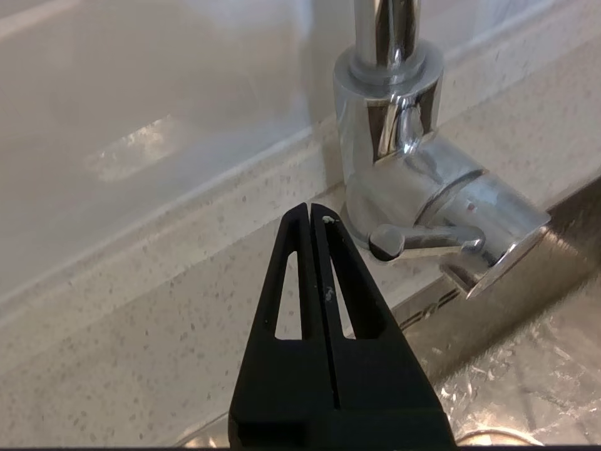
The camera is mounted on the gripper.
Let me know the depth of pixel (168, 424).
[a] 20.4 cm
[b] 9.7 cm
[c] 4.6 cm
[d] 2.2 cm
a
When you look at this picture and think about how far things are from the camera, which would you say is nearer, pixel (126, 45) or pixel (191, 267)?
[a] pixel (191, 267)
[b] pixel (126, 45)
b
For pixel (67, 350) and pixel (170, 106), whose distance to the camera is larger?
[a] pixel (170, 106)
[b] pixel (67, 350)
b
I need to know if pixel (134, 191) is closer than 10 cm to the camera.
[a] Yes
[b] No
b
